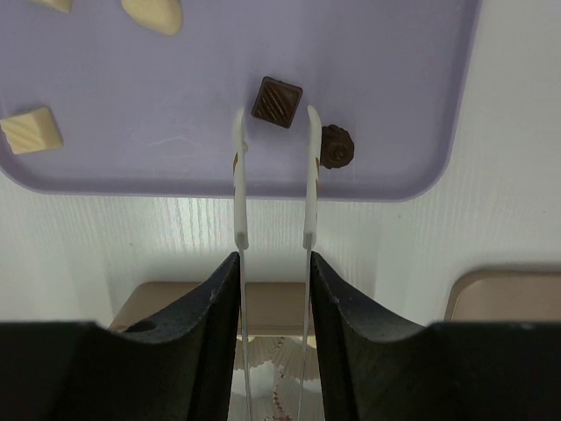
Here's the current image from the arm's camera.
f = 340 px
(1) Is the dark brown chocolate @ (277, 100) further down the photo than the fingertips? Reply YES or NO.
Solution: NO
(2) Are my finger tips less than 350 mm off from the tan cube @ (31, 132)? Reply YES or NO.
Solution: YES
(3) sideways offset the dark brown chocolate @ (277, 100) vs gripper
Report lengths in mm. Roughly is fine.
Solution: Right by 2 mm
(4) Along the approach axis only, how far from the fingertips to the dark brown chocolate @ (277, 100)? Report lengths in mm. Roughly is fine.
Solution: 110 mm
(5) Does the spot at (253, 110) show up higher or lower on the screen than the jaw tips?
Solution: Higher
